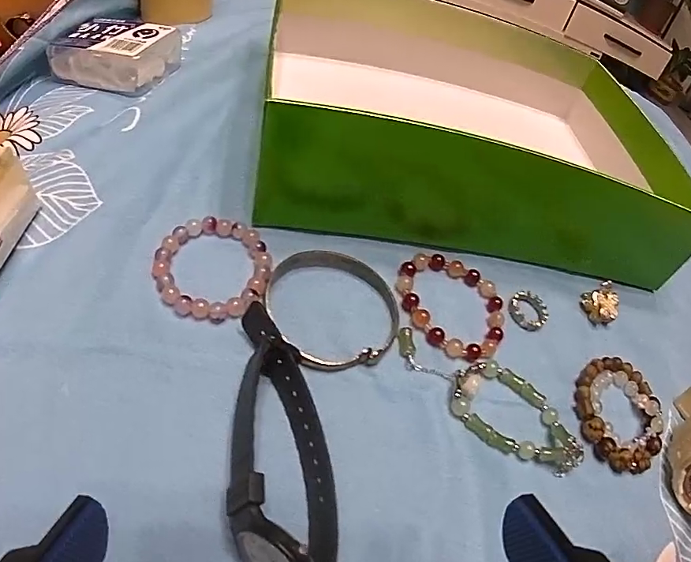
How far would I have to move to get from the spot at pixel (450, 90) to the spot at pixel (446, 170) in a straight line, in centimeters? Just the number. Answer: 20.4
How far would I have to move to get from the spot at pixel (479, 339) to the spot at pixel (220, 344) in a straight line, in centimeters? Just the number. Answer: 12.0
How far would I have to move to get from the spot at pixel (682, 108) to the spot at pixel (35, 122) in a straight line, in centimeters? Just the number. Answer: 308.5
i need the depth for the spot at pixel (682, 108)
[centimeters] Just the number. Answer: 221.4
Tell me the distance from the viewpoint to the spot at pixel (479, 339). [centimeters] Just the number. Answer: 22.6
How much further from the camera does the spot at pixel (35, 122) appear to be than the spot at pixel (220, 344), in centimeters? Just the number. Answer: 6.2
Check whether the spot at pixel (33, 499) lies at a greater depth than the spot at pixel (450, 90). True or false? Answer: false
